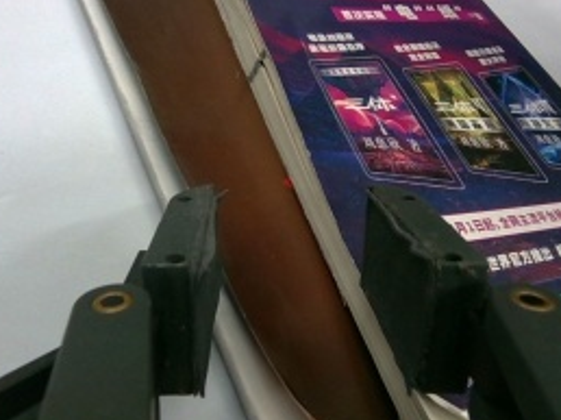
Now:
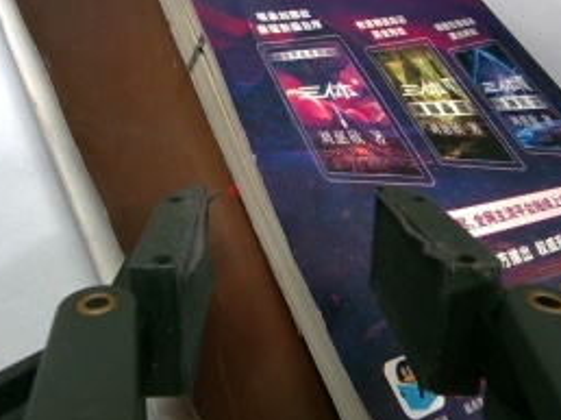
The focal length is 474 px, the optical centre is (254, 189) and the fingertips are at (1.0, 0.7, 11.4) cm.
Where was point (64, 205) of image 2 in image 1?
[147, 184]
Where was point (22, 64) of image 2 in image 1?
[114, 68]
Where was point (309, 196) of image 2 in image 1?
[355, 190]
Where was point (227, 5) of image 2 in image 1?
[283, 26]
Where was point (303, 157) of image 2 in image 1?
[349, 158]
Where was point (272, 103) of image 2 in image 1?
[323, 110]
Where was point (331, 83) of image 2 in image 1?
[373, 97]
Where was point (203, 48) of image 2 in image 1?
[264, 62]
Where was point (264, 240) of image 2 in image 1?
[314, 224]
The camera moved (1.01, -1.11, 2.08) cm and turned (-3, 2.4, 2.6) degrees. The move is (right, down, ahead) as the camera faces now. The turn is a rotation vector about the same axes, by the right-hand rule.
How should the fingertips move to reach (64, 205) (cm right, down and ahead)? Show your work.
Same point in image 1: (147, 184)
Lens distortion: small
Without the rotation = (147, 184) rotated by (3, -2.4, -2.6) degrees = (125, 164)
Shift in x = 125 − 64 = 61 px
Pixels from centre = 125 − 254 = -129 px
Depth = (focal length × move right − pixels from centre × move ahead) ÷ shift = (474 × 1.01 − (-129) × 2.08) ÷ 61 = (478.74 − (-268.32)) ÷ 61 = 747.06 ÷ 61 = 12.2 cm
Right of the camera = (x − centre x) × depth ÷ focal length = (64 − 254) × 12.2 ÷ 474 = -4.9 cm
Down from the camera = (y − centre y) × depth ÷ focal length = (205 − 189) × 12.2 ÷ 474 = 0.4 cm
From the fingertips = (right, down, depth) − fingertips = (-4.9, 0.4, 12.2) − (1.0, 0.7, 11.4) = (-5.9, -0.3, 0.8) cm
Between the fingers? no
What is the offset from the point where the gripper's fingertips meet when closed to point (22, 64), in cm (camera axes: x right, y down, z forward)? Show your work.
Same point in image 1: (114, 68)
Lens distortion: small
Without the rotation = (114, 68) rotated by (3, -2.4, -2.6) degrees = (84, 46)
Shift in x = 84 − 22 = 62 px
Pixels from centre = 84 − 254 = -170 px
Depth = (focal length × move right − pixels from centre × move ahead) ÷ shift = (474 × 1.01 − (-170) × 2.08) ÷ 62 = (478.74 − (-353.6)) ÷ 62 = 832.34 ÷ 62 = 13.4 cm
Right of the camera = (x − centre x) × depth ÷ focal length = (22 − 254) × 13.4 ÷ 474 = -6.6 cm
Down from the camera = (y − centre y) × depth ÷ focal length = (64 − 189) × 13.4 ÷ 474 = -3.5 cm
From the fingertips = (right, down, depth) − fingertips = (-6.6, -3.5, 13.4) − (1.0, 0.7, 11.4) = (-7.6, -4.2, 2.0) cm
Between the fingers? no
